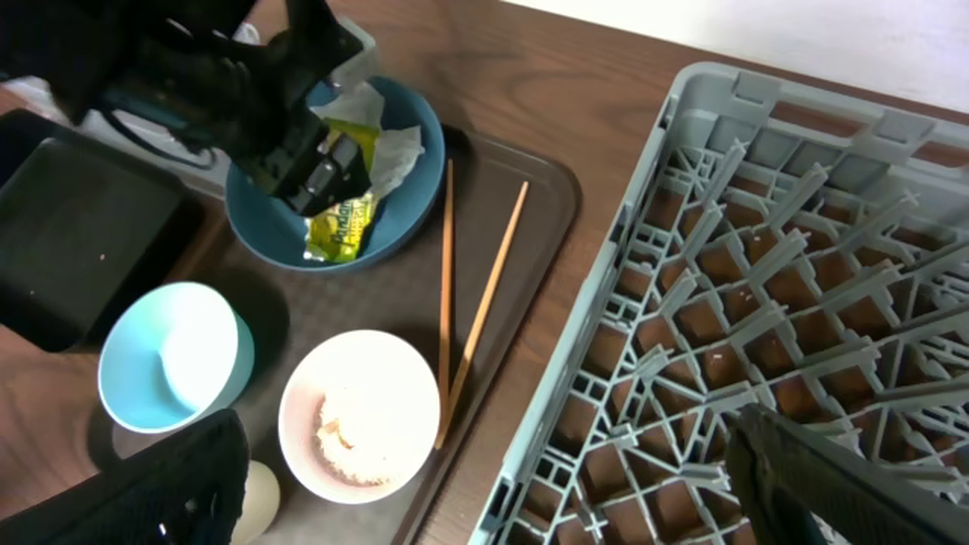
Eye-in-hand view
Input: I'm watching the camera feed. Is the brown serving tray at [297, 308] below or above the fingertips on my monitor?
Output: above
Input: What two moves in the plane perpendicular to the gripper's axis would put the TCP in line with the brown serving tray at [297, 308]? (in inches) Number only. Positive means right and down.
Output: [-6.5, 5.6]
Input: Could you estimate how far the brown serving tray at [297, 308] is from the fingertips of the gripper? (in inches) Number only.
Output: 15.0
